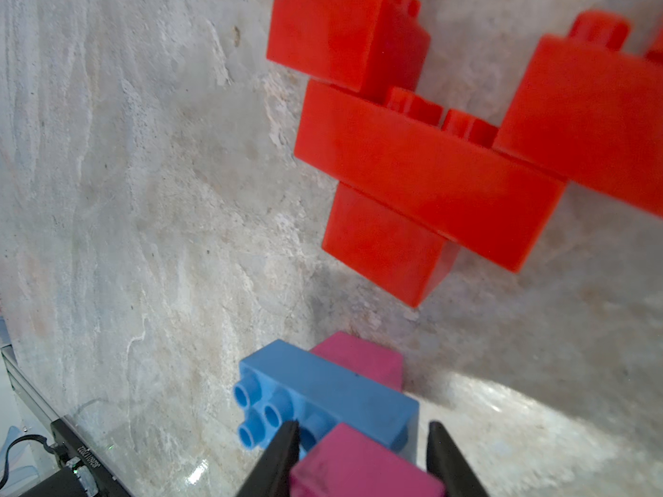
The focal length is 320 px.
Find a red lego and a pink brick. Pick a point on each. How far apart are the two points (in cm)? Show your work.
Red lego: pixel (346, 34), depth: about 7.4 cm
Pink brick: pixel (361, 494), depth: about 7.1 cm
Gap in the image plane: about 9.7 cm
Depth gap = 7.4 - 7.1 = 0.3 cm
Total distance = sqrt(gap in the image plane^2 + depth gap^2) = sqrt(9.7^2 + 0.3^2) = 9.7 cm
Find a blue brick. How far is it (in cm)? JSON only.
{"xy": [292, 385], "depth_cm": 10.3}
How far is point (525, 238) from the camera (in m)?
0.064
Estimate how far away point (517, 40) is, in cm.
8.3
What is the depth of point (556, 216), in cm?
8.7
